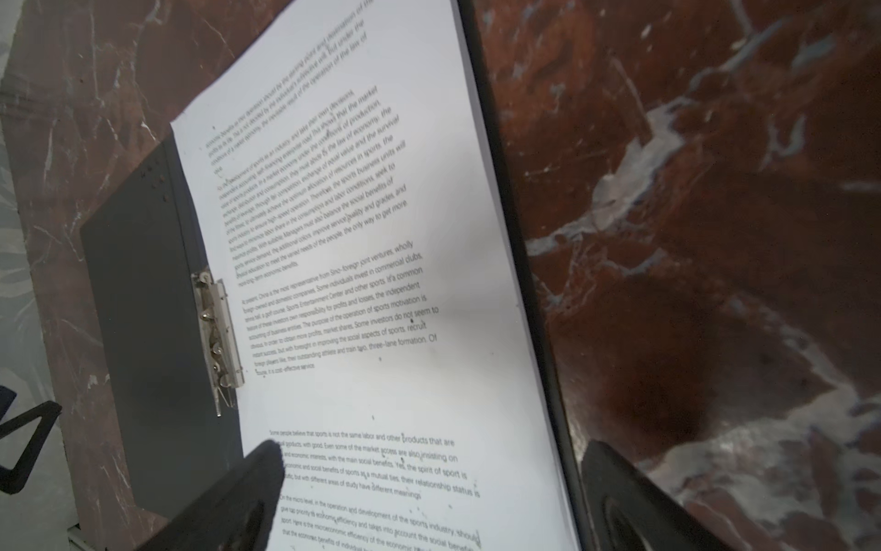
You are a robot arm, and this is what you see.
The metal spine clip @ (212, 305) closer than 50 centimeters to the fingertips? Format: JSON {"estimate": true}
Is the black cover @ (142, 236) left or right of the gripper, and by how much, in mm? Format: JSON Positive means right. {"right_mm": -256}
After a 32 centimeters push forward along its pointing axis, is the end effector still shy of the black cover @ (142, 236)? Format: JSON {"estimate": false}
